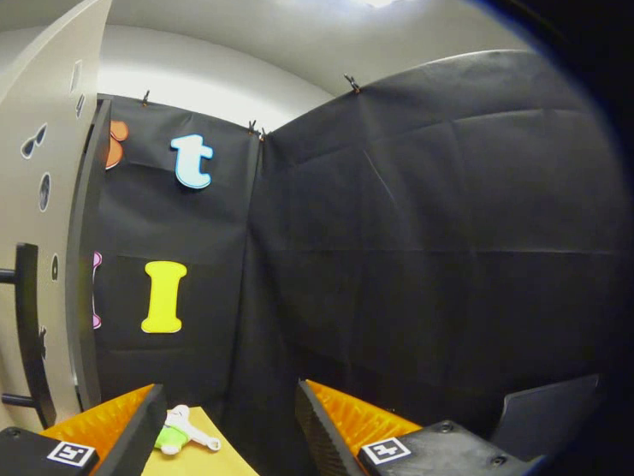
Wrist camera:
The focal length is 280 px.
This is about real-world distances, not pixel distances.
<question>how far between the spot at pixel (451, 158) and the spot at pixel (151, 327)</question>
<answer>About 1.126 m.</answer>
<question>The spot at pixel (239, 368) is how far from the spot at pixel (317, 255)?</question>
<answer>About 0.675 m.</answer>
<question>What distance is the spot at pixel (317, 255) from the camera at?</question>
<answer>About 0.909 m.</answer>
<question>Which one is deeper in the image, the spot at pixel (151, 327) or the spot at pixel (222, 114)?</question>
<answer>The spot at pixel (222, 114).</answer>
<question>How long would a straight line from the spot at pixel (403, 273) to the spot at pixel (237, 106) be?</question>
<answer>About 1.229 m.</answer>
